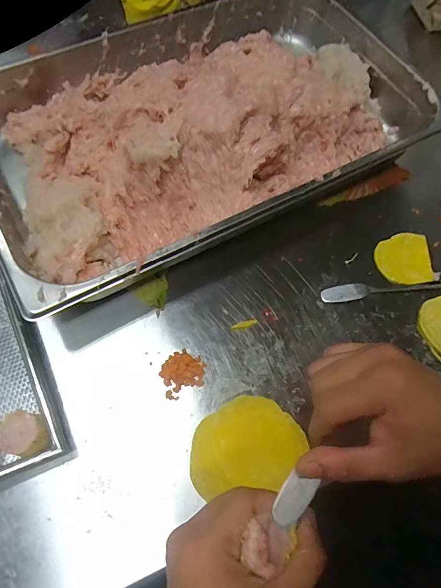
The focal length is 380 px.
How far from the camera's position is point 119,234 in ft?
1.341

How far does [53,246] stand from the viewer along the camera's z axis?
396mm

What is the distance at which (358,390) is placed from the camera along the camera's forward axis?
9.52 inches

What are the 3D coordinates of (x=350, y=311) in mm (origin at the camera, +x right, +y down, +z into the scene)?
(142, 21, 426)

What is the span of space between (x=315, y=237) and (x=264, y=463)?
0.853ft

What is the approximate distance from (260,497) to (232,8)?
1.953ft

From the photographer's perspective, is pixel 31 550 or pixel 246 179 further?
pixel 246 179

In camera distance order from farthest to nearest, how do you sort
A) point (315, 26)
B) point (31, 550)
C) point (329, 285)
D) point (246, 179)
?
point (315, 26)
point (329, 285)
point (246, 179)
point (31, 550)

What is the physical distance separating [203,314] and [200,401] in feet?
0.304

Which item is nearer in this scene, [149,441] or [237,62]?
[149,441]

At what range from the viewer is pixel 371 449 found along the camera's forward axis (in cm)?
23.3

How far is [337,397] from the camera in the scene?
0.247m

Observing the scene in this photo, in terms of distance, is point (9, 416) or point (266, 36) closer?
point (9, 416)

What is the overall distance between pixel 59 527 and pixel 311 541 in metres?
0.221

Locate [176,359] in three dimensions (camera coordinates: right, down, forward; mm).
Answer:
(-44, 65, 374)

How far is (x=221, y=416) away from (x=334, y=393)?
0.144 metres

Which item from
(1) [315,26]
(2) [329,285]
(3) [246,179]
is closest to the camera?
(3) [246,179]

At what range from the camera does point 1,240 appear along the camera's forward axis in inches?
13.61

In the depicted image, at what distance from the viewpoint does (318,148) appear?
0.457 metres

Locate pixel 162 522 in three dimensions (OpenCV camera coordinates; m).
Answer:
(-0.051, 0.201, 0.319)

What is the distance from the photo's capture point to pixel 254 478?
33.7 centimetres

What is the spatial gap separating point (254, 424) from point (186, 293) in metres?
0.154

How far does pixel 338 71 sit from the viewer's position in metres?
0.520
